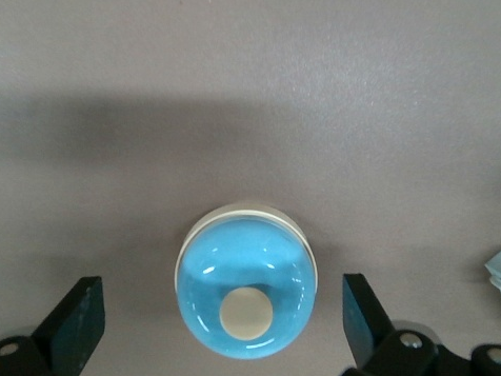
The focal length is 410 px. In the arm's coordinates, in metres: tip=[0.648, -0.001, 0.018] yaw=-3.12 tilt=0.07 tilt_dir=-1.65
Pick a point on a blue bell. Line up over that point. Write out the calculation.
Blue bell: at (245, 297)
Where the gripper would land: (222, 282)
Gap right in the image ≈ 0.010 m
Gap up in the image ≈ 0.001 m
Image right, in the arm's axes = (cos(yaw), sin(yaw)) = (cos(-3.12), sin(-3.12)) = (-1.000, -0.022)
Image up, in the arm's axes = (-sin(yaw), cos(yaw)) = (0.022, -1.000)
Move = gap right × image right + gap up × image up = 0.010 × (-1.000, -0.022) + 0.001 × (0.022, -1.000) = (-0.010, -0.001) m
Goal = tip + move = (0.648, -0.001) + (-0.010, -0.001) = (0.638, -0.002) m
Length of the move = √((-0.010)² + (-0.001)²) = 0.010 m
Lined up already (within 0.02 m)? 0.010 < 0.02, so yes
